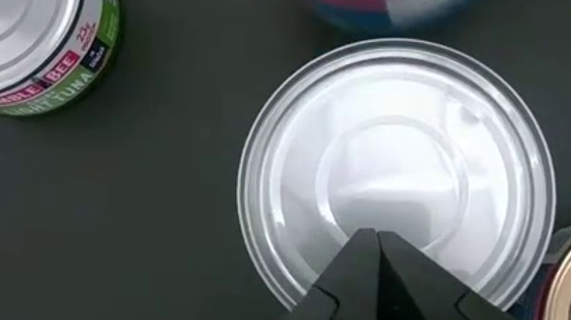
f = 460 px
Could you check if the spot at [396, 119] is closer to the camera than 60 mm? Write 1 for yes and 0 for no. 0
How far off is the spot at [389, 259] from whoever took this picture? Estimated at 85 mm.
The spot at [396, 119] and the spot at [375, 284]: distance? Roughly 61 mm in a straight line.
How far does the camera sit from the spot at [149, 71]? Somewhere near 213 mm.
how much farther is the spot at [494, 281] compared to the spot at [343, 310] That's about 45 mm.
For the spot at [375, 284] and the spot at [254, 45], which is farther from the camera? That would be the spot at [254, 45].
